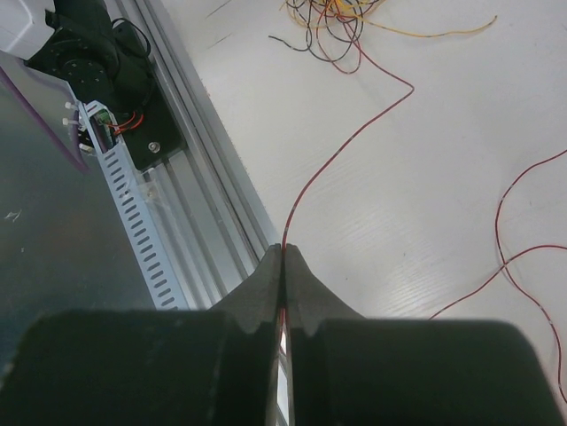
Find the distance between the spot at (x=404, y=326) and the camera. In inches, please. 1.3 inches
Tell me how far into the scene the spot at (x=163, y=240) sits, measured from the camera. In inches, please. 15.9 inches
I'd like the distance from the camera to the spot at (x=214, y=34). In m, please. 0.422 meters
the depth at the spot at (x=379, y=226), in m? 0.346 meters
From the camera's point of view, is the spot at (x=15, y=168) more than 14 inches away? yes
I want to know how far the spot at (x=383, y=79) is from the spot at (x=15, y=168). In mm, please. 497 millimeters
